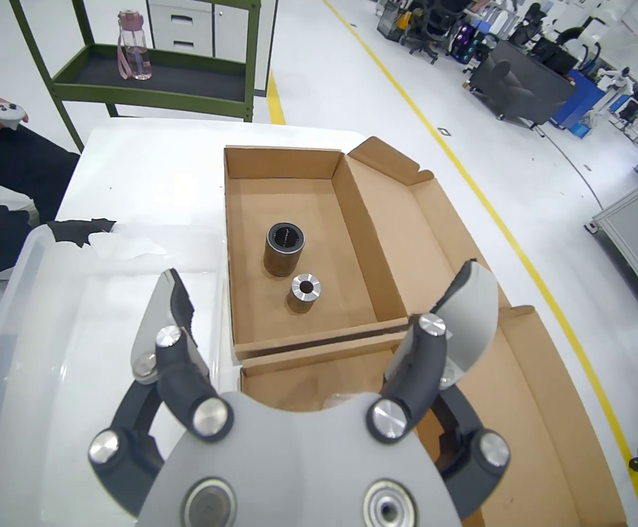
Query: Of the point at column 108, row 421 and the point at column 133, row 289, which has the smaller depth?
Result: The point at column 108, row 421.
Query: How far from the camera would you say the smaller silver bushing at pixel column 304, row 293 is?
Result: Around 11.7 in.
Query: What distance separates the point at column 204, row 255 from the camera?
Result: Around 12.2 in.
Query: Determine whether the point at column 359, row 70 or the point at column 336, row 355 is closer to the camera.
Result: The point at column 336, row 355.
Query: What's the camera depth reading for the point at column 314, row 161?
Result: Around 17.2 in.
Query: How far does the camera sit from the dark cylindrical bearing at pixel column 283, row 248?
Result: Around 11.9 in.
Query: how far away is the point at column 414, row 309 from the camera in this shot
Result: Around 12.0 in.
